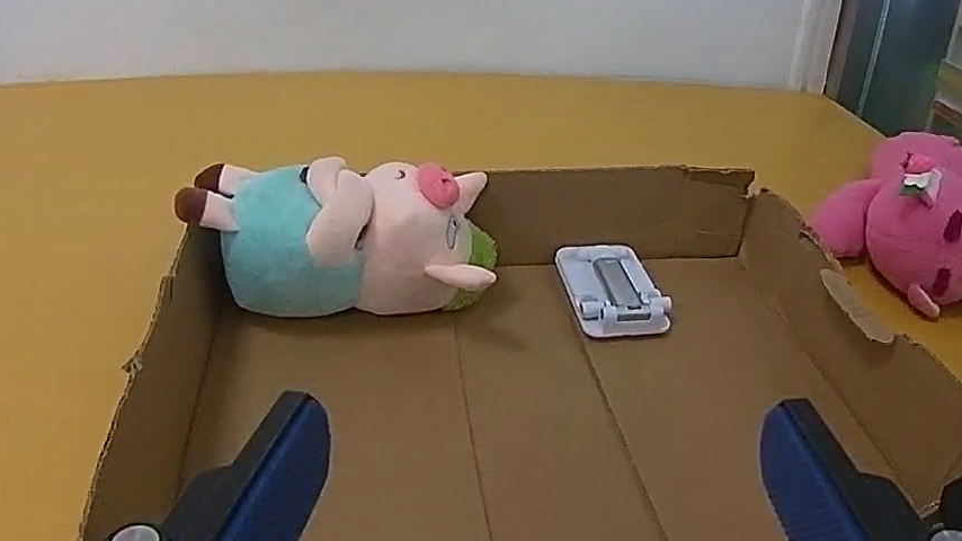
Q: In the picture, if the pig plush near x=322, y=238 slid a little to the left, would the sideways gap between the pig plush near x=322, y=238 and the pink plush near x=923, y=222 widen?
A: yes
Q: Does moving the pig plush near x=322, y=238 a short way to the left in the image take it farther from the pink plush near x=923, y=222?
A: yes
